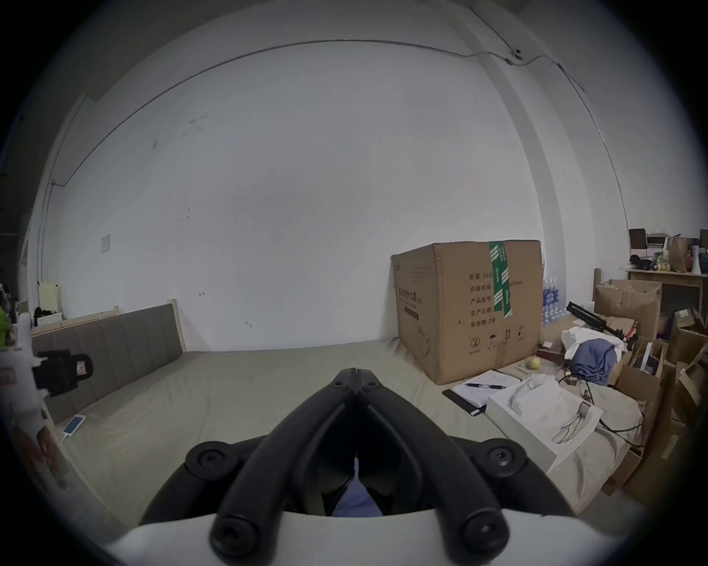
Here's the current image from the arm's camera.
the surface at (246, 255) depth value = 1.183 m.
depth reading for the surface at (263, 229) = 1.181 m.
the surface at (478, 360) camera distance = 0.655 m.
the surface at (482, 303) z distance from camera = 0.641 m.
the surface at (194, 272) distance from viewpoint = 1.159 m.
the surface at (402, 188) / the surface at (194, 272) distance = 1.490 m.
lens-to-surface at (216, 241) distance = 1.162 m.
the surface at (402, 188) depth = 1.220 m.
